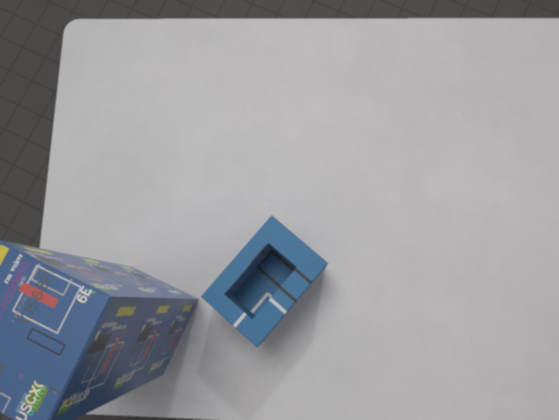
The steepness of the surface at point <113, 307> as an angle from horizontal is 90°.
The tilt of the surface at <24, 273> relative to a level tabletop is 0°.
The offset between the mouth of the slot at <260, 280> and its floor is 3.3 centimetres.
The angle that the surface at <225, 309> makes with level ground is 0°.
